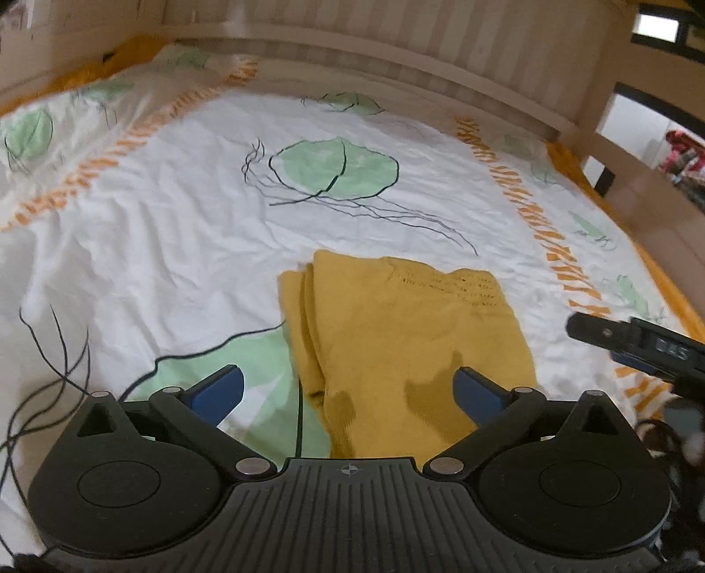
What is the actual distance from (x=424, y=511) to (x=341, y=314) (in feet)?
0.70

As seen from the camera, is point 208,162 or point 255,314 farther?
point 208,162

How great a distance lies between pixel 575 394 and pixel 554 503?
290mm

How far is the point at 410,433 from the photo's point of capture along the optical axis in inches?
8.27

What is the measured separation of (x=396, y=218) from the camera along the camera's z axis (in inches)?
17.23

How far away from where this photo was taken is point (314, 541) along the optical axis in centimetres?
4.2

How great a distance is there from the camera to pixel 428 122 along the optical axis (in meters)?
0.91

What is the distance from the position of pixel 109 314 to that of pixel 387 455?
0.24 m

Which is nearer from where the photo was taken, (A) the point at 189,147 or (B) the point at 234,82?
(A) the point at 189,147

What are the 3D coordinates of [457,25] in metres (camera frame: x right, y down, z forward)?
(0.398, -0.987, 0.852)

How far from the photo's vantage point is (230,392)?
0.394 feet

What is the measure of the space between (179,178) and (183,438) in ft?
1.42

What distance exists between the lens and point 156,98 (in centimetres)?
58.5

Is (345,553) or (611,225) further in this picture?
(611,225)

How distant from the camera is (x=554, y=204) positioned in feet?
2.19

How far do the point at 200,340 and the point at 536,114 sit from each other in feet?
4.54

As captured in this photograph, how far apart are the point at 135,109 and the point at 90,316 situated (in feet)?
1.99

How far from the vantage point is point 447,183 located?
22.21 inches

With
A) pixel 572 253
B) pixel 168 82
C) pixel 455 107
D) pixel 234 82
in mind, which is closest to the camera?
pixel 572 253

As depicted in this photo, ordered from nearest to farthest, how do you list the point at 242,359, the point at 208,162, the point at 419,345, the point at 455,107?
the point at 242,359
the point at 419,345
the point at 208,162
the point at 455,107

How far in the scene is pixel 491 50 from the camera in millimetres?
900

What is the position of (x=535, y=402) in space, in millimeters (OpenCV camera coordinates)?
(56, 32, 84)

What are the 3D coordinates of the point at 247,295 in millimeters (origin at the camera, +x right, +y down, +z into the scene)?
(-88, 0, 280)
